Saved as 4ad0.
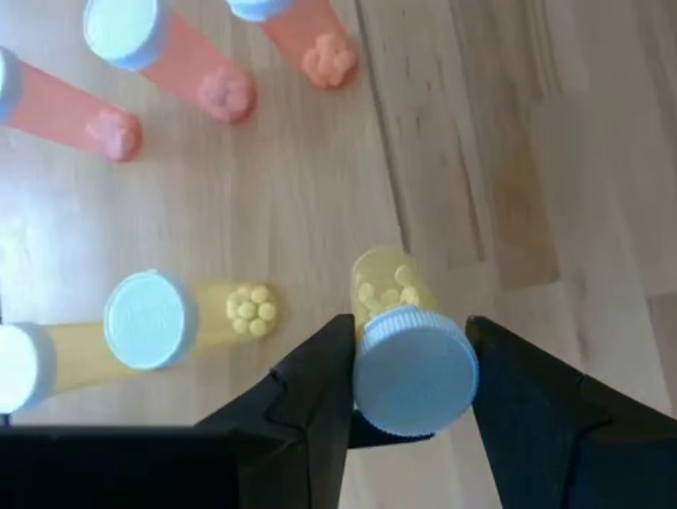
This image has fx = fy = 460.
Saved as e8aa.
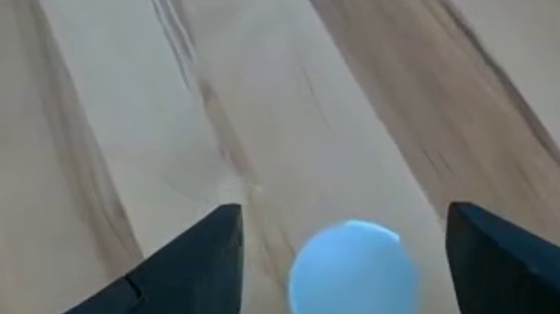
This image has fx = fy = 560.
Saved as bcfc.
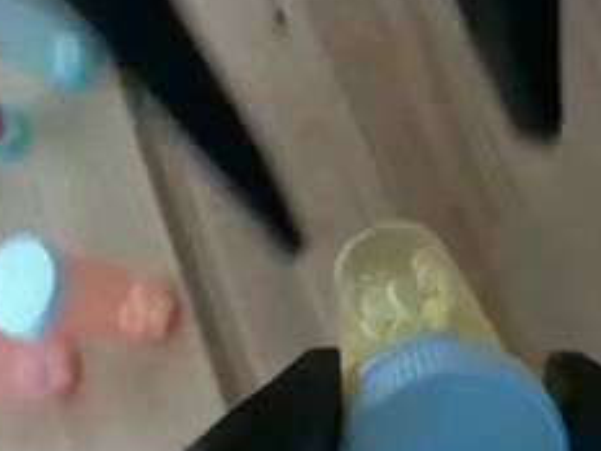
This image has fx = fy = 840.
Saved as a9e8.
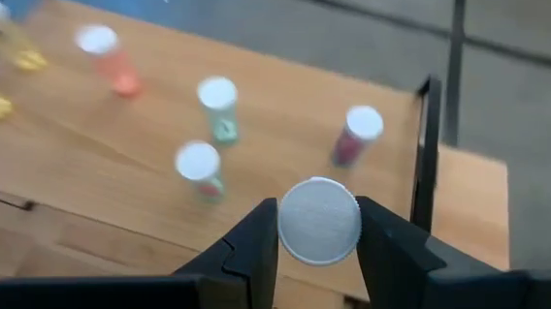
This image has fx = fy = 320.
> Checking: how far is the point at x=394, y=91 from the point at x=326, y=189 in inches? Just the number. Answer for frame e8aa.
1.6
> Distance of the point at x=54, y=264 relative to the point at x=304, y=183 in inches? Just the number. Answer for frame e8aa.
3.3
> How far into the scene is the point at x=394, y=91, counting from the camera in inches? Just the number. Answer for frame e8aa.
7.2
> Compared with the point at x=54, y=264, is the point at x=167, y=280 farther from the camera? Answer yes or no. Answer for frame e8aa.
No
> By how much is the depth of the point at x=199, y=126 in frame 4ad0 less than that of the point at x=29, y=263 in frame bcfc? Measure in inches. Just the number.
1.4
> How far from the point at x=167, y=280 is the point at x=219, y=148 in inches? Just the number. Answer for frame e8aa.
4.5
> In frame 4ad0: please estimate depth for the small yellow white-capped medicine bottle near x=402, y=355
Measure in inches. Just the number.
3.4
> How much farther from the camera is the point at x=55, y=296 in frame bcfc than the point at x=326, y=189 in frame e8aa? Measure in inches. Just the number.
2.1
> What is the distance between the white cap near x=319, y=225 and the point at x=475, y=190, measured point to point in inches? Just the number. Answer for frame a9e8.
16.8
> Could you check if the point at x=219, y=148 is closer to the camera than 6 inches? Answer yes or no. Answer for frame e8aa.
No
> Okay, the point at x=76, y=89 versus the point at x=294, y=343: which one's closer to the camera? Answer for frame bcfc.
point at x=76, y=89
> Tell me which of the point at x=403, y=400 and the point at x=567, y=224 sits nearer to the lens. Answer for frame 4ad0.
point at x=403, y=400
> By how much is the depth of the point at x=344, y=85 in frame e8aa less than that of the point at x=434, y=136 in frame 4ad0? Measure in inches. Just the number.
4.9
